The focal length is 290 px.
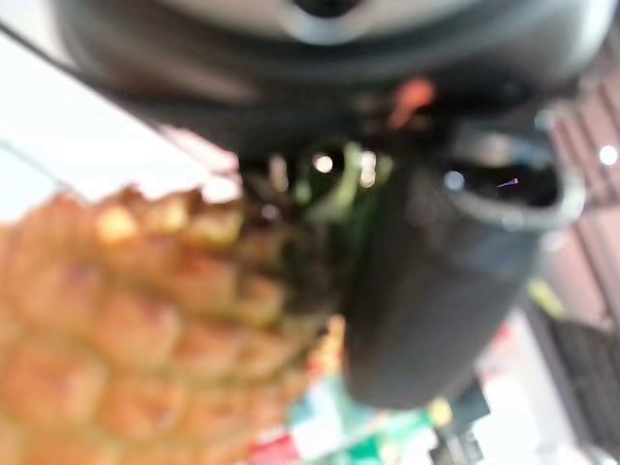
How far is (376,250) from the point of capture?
6.1cm

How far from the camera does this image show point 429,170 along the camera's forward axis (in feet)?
0.158

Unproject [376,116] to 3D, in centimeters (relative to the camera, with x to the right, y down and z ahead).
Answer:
(1.0, -2.4, 5.5)

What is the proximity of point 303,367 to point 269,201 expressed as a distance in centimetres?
4.7

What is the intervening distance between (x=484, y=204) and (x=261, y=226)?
53 millimetres

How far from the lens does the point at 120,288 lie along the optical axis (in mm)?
59

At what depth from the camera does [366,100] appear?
5.1cm

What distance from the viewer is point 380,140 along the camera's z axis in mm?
60

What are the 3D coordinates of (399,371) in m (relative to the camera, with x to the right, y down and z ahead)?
(0.018, 0.031, 0.071)

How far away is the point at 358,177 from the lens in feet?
0.265

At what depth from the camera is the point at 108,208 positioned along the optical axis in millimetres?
68

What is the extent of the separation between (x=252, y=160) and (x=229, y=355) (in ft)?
0.162

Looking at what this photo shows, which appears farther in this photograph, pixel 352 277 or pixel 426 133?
pixel 352 277

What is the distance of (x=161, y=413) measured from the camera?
61mm

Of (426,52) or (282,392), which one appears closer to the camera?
(426,52)

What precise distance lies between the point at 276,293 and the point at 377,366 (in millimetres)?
31

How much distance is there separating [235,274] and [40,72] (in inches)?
8.48

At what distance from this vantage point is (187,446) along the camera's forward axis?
0.066 m

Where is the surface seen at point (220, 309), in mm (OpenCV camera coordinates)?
(-23, 14, 64)

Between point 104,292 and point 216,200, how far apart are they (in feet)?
0.114
